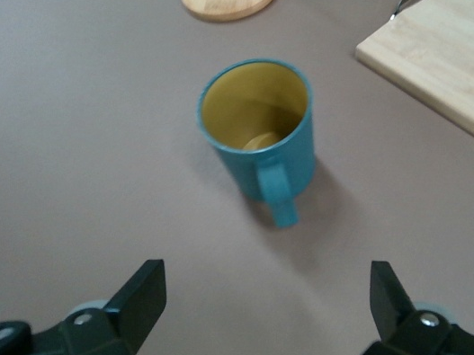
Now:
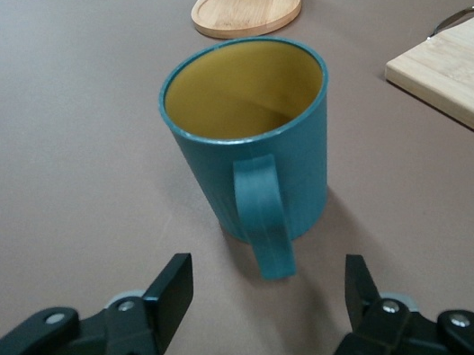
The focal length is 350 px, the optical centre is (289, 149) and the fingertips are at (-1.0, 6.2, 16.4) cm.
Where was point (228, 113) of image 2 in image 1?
[238, 110]
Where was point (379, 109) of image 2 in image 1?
[351, 87]
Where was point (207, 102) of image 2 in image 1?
[223, 107]
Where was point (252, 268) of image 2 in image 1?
[269, 220]
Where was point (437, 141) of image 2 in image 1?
[396, 113]
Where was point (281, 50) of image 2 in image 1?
[276, 69]
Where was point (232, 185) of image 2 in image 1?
[255, 175]
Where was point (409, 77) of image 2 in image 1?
[374, 59]
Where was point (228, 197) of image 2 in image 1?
[250, 180]
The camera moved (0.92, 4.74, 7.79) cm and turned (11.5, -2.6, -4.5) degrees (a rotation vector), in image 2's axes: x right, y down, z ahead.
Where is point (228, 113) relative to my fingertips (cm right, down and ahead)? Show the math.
Same point in image 1: (238, 110)
Lens distortion: small
With the camera's turn undone = (238, 110) rotated by (-11.5, 2.6, 4.5) degrees = (255, 177)
Shift in y = 177 - 113 = 64 px
Pixels from centre = 177 - 149 = 28 px
Depth = (focal length * move down - pixels from centre * move ahead) / shift = (350 * 4.74 - 28 * 7.79) / 64 = (1659 - 218.12) / 64 = 1440.88 / 64 = 22.5 cm
Right of the camera = (x - centre x) * depth / focal length = (228 - 289) * 22.5 / 350 = -3.9 cm
Down from the camera = (y - centre y) * depth / focal length = (113 - 149) * 22.5 / 350 = -2.3 cm
Offset = (right, down, depth) - fingertips = (-3.9, -2.3, 22.5) - (-1.0, 6.2, 16.4) = (-2.9, -8.5, 6.1) cm
Is that point where the fingertips would close? no
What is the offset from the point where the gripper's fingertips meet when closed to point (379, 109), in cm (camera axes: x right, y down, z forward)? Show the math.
Same point in image 1: (351, 87)
Lens distortion: small
With the camera's turn undone = (351, 87) rotated by (-11.5, 2.6, 4.5) degrees = (369, 163)
Shift in y = 163 - 109 = 54 px
Pixels from centre = 163 - 149 = 14 px
Depth = (focal length * move down - pixels from centre * move ahead) / shift = (350 * 4.74 - 14 * 7.79) / 54 = (1659 - 109.06) / 54 = 1549.94 / 54 = 28.7 cm
Right of the camera = (x - centre x) * depth / focal length = (379 - 289) * 28.7 / 350 = 7.4 cm
Down from the camera = (y - centre y) * depth / focal length = (109 - 149) * 28.7 / 350 = -3.3 cm
Offset = (right, down, depth) - fingertips = (7.4, -3.3, 28.7) - (-1.0, 6.2, 16.4) = (8.4, -9.5, 12.3) cm
Is that point where the fingertips would close? no
